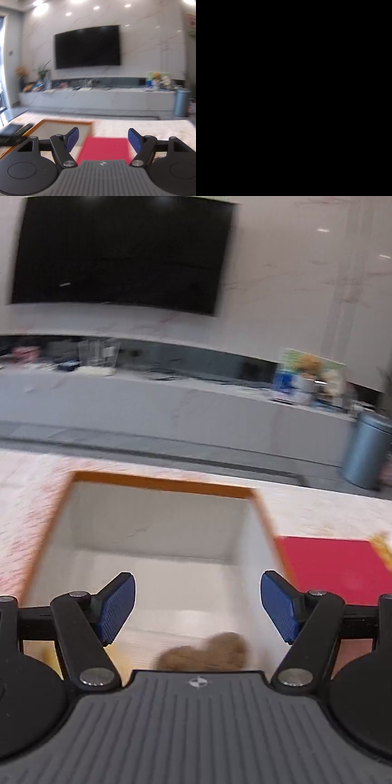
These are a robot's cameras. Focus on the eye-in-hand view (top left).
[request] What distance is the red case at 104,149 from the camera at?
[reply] approximately 25 cm
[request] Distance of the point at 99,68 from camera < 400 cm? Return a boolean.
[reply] true
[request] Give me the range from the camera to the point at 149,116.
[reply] approximately 148 cm
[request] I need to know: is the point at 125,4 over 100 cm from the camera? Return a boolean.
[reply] true
